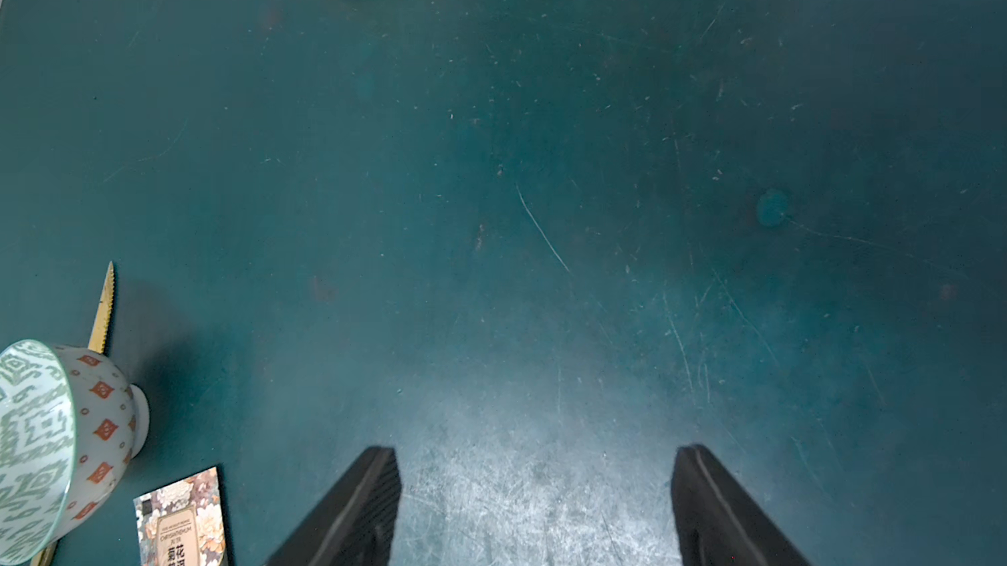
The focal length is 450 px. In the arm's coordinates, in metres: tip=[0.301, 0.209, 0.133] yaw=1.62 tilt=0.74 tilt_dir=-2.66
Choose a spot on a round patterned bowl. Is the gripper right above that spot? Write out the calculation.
Round patterned bowl: pixel (35, 469)
Going straight down, the gripper lands at: (620, 393)
Gap right in the image ≈ -0.379 m
Gap up in the image ≈ -0.062 m
Image right, in the arm's axes = (cos(yaw), sin(yaw)) = (cos(1.62), sin(1.62)) = (-0.049, 0.999)
Image up, in the arm's axes = (-sin(yaw), cos(yaw)) = (-0.999, -0.049)
Move = gap right × image right + gap up × image up = -0.379 × (-0.049, 0.999) + (-0.062) × (-0.999, -0.049) = (0.081, -0.376) m
New position = tip + move = (0.301, 0.209) + (0.081, -0.376) = (0.382, -0.167) m
Distance to move = √(0.081² + (-0.376)²) = 0.385 m
Lined up (within 0.02 m)? 0.385 ≥ 0.02, so no
